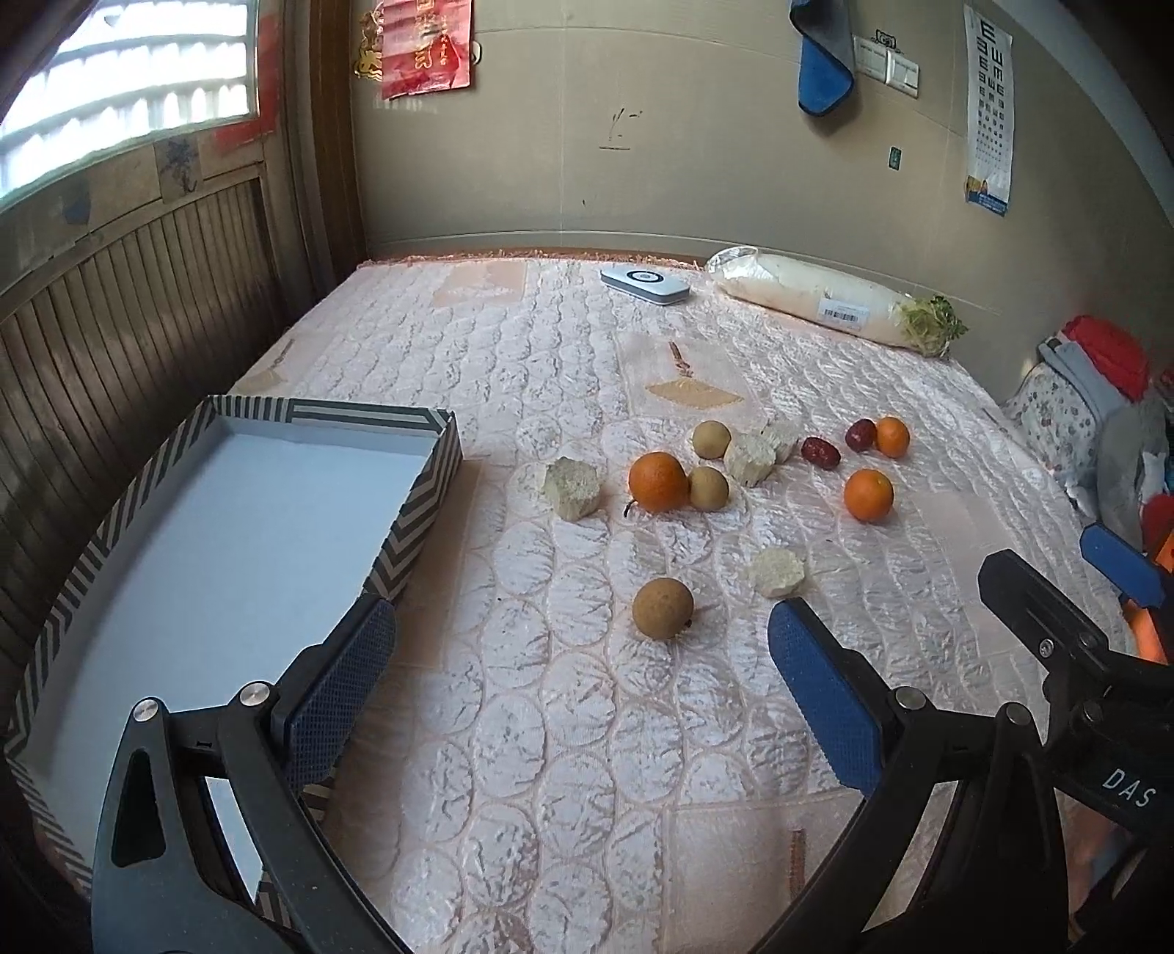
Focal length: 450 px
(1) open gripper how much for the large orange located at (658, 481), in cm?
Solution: 3.0 cm
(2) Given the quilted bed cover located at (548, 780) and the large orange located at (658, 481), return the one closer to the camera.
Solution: The quilted bed cover is nearer.
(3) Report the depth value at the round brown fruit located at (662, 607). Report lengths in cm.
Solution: Somewhere near 18.1 cm.
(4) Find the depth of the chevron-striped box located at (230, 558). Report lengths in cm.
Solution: 20.3 cm.
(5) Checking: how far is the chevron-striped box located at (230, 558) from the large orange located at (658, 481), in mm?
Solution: About 251 mm.
